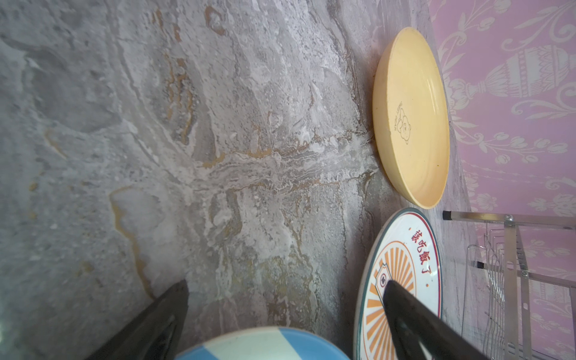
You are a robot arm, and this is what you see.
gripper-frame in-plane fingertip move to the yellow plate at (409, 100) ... 7 in to the right / 2 in up
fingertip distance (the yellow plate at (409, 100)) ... 11 in
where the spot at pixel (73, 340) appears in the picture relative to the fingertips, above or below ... below
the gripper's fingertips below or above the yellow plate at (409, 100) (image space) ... below
